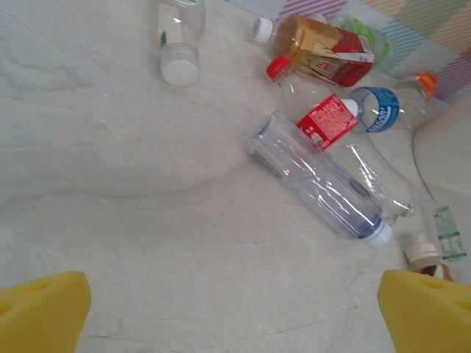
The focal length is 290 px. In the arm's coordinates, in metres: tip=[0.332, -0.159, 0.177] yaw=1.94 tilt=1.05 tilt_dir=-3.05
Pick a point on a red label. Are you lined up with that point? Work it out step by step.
Red label: pixel (329, 120)
Where the gripper would land, going straight down: (143, 320)
Offset right in the image ~ 0.165 m
Offset up in the image ~ 0.203 m
Image right, in the arm's axes = (cos(yaw), sin(yaw)) = (cos(1.94), sin(1.94)) = (-0.361, 0.933)
Image up, in the arm's axes = (-sin(yaw), cos(yaw)) = (-0.933, -0.361)
Move = offset right * image right + offset up * image up = 0.165 * (-0.361, 0.933) + 0.203 * (-0.933, -0.361) = (-0.249, 0.081) m
Target = tip + move = (0.332, -0.159) + (-0.249, 0.081) = (0.083, -0.078) m
Distance to move = sqrt((-0.249)**2 + 0.081**2) = 0.262 m
Lined up (within 0.02 m)? 0.262 >= 0.02, so no
